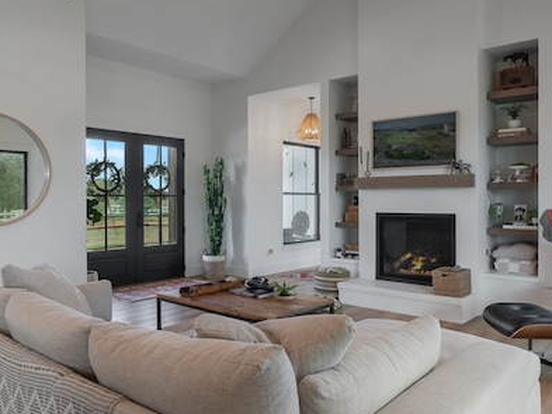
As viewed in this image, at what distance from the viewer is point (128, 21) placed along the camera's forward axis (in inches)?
218

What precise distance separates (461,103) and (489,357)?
11.9ft

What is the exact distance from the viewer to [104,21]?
17.8ft

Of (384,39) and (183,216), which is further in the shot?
(183,216)

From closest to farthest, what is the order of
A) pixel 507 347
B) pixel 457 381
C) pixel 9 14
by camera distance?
pixel 457 381 → pixel 507 347 → pixel 9 14

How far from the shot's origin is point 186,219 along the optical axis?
288 inches

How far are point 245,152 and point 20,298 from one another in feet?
17.4

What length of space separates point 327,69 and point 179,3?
1978mm

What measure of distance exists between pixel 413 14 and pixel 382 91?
0.88 m

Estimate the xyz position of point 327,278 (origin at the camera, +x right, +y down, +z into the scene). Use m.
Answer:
(0.64, 0.87, 5.77)

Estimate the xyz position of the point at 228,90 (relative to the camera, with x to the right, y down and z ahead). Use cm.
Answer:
(-72, -180, 740)

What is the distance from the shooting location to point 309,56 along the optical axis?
20.9 ft

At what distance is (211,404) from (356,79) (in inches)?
215

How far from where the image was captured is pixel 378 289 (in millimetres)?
5128

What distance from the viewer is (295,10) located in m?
6.37

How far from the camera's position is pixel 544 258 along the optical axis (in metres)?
4.52

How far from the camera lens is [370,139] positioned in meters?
5.53

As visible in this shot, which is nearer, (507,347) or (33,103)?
(507,347)

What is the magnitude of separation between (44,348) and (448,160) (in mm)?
4277

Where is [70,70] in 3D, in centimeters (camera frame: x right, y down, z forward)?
(-203, -135, 483)

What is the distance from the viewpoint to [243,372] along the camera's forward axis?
1109 millimetres

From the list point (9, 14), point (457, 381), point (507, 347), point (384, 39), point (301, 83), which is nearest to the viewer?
point (457, 381)

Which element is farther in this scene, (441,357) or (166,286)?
(166,286)
